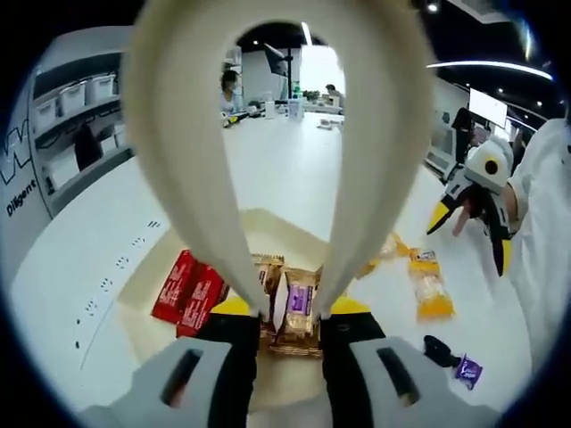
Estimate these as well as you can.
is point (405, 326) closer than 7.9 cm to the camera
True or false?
false
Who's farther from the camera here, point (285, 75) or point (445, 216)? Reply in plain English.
It would be point (285, 75).
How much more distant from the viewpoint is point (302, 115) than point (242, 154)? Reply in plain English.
63.4 cm, approximately.
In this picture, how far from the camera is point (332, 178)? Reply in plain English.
Roughly 36.5 cm.
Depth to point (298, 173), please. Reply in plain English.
Roughly 38.2 cm.
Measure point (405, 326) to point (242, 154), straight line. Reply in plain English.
roughly 50.7 cm
